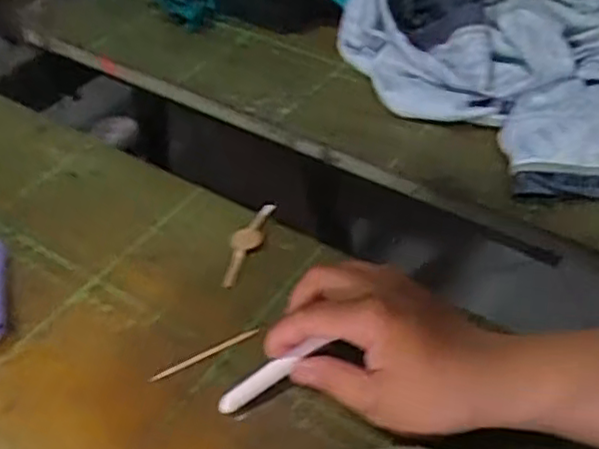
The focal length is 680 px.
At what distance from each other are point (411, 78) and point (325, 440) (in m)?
0.302

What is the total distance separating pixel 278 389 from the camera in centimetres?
35.9

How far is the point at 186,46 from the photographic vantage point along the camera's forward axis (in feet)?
2.061

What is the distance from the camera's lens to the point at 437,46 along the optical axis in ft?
1.724

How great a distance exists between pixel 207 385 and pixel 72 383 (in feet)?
0.236

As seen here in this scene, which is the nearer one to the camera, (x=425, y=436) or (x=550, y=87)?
(x=425, y=436)

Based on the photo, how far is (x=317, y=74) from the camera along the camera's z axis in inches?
22.80

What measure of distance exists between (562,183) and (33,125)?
1.317 ft

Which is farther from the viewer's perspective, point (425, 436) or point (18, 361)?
point (18, 361)

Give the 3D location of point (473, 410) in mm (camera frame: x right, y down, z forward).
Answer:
(82, 88, 314)

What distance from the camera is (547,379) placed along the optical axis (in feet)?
1.022

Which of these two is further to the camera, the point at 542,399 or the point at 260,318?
the point at 260,318

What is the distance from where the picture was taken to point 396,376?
317 mm

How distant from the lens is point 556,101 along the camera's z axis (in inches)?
18.46

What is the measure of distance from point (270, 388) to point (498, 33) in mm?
315

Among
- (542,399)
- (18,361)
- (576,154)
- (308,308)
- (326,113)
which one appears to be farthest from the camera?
(326,113)

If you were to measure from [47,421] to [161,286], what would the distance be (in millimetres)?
100

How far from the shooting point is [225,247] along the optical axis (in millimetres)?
439

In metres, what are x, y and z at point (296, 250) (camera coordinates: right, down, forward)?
(-0.002, 0.016, 0.430)

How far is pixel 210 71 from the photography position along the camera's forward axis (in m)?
0.603

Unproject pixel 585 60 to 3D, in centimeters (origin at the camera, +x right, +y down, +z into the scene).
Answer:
(21.6, -12.4, 49.7)

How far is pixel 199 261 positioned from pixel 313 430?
0.455 ft

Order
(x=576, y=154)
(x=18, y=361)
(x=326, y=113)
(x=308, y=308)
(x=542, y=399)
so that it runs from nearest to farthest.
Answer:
(x=542, y=399), (x=308, y=308), (x=18, y=361), (x=576, y=154), (x=326, y=113)
